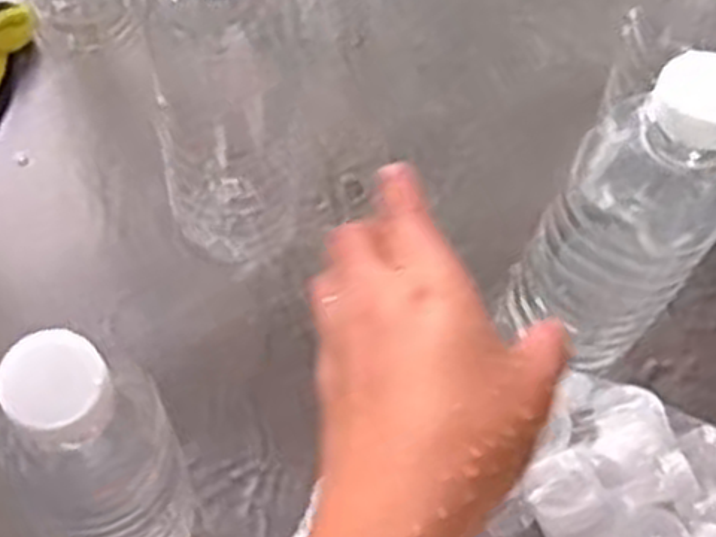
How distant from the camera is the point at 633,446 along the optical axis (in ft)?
1.69

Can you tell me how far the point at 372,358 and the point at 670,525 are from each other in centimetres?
19.8

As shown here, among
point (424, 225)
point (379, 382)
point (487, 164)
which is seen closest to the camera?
point (379, 382)

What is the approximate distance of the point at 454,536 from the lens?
0.34m

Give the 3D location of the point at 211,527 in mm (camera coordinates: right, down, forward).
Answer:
(-67, 117, 515)

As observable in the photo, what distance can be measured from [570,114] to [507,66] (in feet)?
0.16

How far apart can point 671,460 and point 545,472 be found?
56 mm

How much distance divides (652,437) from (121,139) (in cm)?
29.6

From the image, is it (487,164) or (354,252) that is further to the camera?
(487,164)

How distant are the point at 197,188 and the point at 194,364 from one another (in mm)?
86

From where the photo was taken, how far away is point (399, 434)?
14.01 inches

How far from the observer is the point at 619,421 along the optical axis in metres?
0.53

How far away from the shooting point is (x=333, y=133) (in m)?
0.61

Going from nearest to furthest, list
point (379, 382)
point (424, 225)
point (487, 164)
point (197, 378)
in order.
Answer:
point (379, 382)
point (424, 225)
point (197, 378)
point (487, 164)

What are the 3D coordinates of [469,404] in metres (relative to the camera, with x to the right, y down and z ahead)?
(0.034, 0.042, 0.356)

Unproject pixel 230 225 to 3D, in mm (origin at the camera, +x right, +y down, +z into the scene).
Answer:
(-62, -20, 555)

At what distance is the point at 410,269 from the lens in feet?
1.29

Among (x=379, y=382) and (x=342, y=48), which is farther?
(x=342, y=48)

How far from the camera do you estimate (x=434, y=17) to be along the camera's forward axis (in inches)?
25.78

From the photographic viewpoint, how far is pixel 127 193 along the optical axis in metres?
0.58

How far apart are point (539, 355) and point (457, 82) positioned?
10.56 inches

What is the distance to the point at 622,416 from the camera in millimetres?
531
